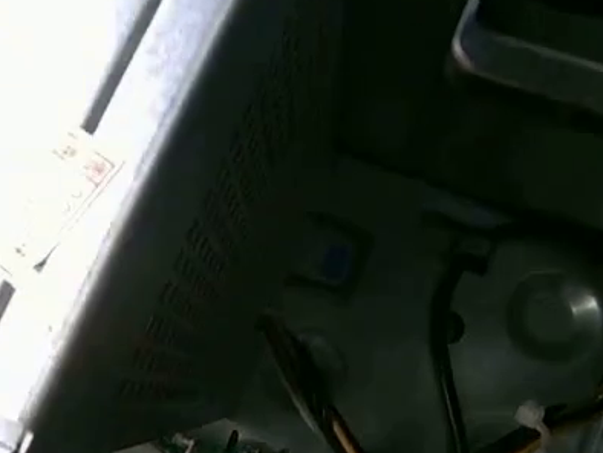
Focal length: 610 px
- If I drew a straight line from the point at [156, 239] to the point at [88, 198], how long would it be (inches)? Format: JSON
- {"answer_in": 0.4}
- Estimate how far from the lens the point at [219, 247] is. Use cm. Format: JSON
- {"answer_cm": 9.0}
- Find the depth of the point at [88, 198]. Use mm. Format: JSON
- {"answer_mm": 53}
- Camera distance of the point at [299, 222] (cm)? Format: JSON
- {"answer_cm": 17.9}
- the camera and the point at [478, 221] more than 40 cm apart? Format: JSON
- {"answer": false}
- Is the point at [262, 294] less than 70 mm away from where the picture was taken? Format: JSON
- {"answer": false}
